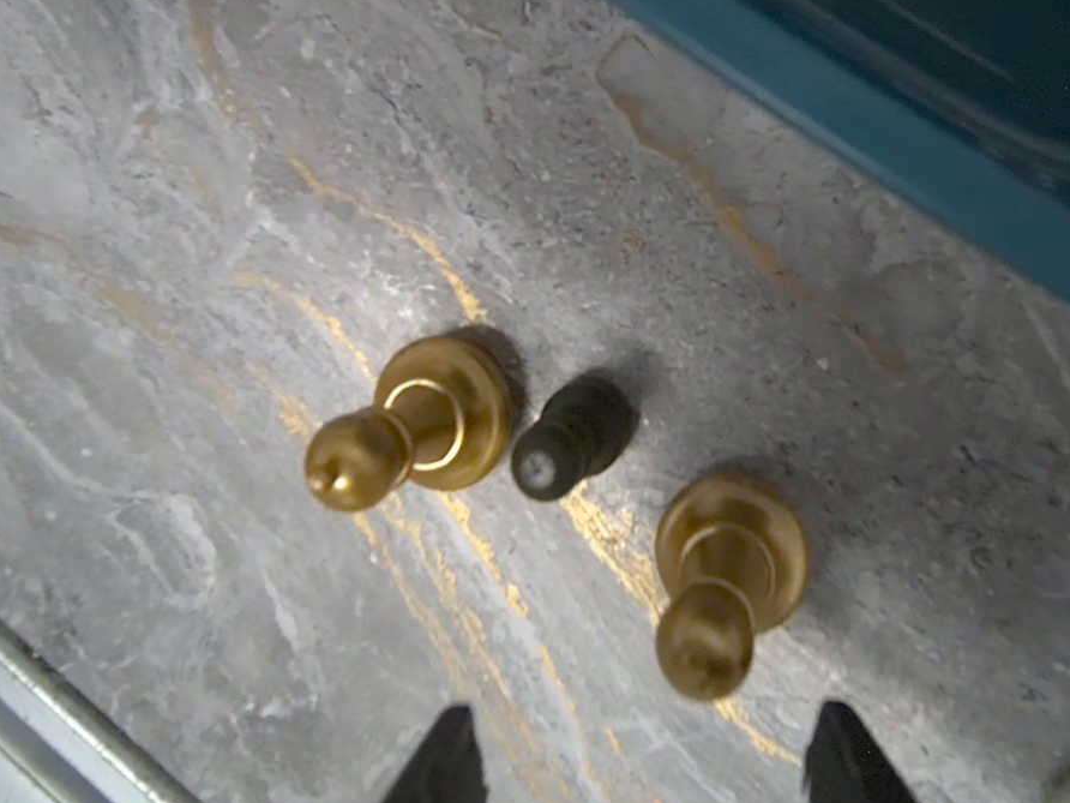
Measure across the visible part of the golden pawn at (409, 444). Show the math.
True size ≈ 3.5 cm
Opposite edges: (342, 511), (495, 361)
Size in pixels = √((495 − 342)² + (511 − 361)²) = 214 px
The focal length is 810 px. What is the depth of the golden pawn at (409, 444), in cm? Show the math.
Depth = focal length × true size / size in pixels = 810 × 3.5 / 214 = 13.2 cm
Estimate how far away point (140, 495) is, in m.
0.161
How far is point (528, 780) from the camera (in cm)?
15.0
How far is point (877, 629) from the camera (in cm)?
13.6
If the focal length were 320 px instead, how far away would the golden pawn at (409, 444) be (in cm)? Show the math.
Depth = focal length × true size / size in pixels = 320 × 3.5 / 214 = 5.2 cm
